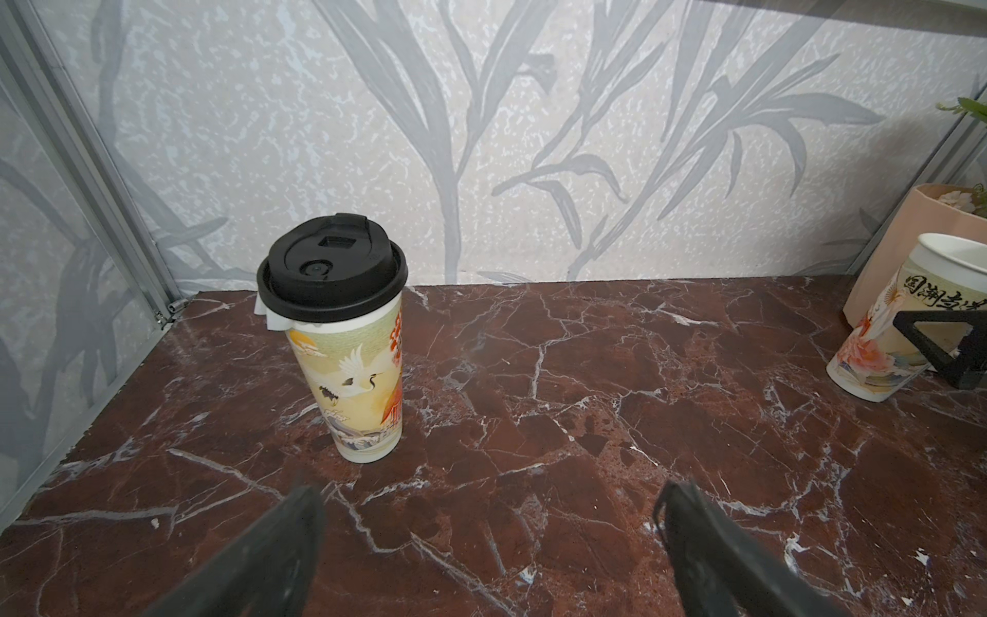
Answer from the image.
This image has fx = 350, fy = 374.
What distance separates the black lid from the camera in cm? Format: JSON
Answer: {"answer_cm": 20.5}
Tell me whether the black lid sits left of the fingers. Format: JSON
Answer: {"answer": true}
